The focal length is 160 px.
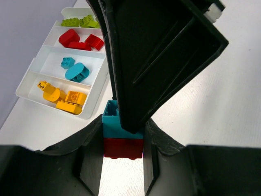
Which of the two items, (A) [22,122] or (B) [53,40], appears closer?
(A) [22,122]

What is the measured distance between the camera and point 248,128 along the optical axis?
0.30 meters

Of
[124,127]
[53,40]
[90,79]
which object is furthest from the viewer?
[53,40]

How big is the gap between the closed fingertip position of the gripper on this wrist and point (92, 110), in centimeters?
28.6

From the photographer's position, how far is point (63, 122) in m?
0.44

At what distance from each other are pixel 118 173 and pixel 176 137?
0.15 meters

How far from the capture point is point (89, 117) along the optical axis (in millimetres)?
420

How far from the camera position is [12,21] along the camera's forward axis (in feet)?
1.56

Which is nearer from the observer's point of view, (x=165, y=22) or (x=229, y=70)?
(x=165, y=22)

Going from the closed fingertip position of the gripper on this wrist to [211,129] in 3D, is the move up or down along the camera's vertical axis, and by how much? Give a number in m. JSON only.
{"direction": "down", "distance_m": 0.041}

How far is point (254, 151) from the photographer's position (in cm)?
3.3

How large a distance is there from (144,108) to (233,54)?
0.35 m

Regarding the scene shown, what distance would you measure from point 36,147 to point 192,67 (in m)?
0.49

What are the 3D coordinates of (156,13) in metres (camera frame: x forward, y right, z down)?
(0.082, 0.014, -0.045)

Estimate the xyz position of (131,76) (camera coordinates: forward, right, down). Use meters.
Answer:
(0.095, 0.002, -0.014)

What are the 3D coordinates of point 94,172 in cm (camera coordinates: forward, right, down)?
(9.6, -2.1, 4.4)

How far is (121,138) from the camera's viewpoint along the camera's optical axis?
12.0 centimetres

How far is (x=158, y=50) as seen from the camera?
0.09 m

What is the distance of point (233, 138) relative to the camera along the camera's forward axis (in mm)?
302

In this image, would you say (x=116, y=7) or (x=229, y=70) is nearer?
(x=116, y=7)

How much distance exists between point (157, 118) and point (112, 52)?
29.4 cm

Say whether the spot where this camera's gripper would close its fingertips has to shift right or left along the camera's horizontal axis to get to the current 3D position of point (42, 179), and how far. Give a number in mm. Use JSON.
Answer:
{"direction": "left", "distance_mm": 20}

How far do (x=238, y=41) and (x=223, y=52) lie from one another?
0.136 ft

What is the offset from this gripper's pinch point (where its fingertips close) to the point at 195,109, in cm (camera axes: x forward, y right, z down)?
(19.3, 15.0, 0.3)

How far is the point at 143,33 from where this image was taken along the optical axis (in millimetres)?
85

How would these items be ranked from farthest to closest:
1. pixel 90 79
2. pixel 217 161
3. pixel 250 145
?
pixel 90 79, pixel 250 145, pixel 217 161
